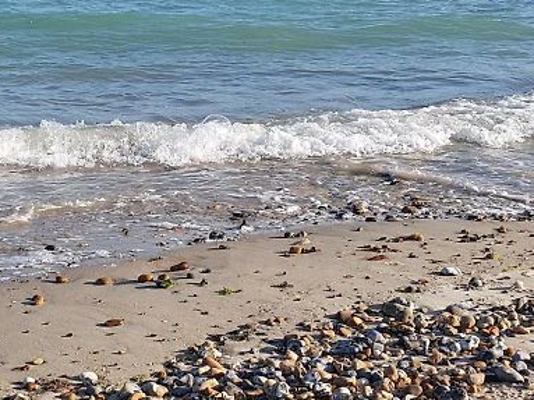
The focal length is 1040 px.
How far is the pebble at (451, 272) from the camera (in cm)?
704.3
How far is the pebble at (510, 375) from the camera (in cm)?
526.2
